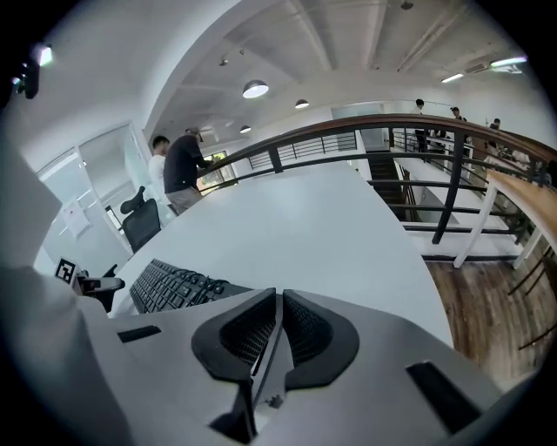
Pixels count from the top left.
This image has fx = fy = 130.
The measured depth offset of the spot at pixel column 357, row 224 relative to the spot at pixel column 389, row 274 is 90 mm.
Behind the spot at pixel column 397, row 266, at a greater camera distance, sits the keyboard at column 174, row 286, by 45 mm.
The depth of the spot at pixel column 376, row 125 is 500 mm.
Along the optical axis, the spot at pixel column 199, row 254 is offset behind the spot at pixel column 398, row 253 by 133 mm.
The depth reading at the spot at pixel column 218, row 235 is 331 mm.
